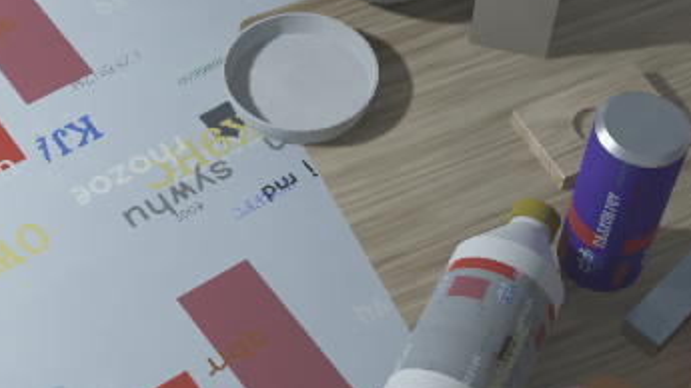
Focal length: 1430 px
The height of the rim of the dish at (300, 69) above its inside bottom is 15mm.
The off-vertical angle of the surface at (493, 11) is 0°.
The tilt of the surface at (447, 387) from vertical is 90°.
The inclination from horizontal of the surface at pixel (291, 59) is 0°.
